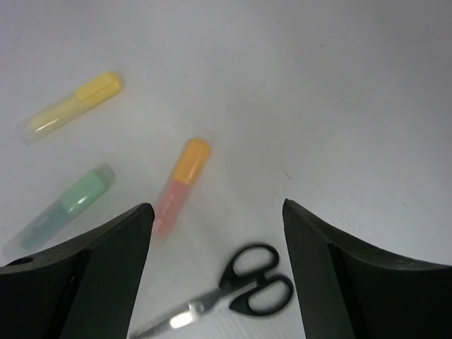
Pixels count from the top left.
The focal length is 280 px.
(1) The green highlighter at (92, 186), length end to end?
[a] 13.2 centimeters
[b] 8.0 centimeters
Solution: [a] 13.2 centimeters
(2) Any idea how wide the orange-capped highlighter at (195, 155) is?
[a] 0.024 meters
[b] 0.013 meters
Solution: [a] 0.024 meters
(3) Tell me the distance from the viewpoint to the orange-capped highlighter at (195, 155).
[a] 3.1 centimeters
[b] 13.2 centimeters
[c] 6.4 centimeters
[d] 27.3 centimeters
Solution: [d] 27.3 centimeters
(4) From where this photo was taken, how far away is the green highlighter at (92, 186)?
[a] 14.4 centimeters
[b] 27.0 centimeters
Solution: [b] 27.0 centimeters
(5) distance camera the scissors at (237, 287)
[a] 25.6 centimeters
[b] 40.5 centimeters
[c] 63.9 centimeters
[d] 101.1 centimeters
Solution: [a] 25.6 centimeters
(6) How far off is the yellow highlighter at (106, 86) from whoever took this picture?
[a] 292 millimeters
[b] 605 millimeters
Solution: [a] 292 millimeters
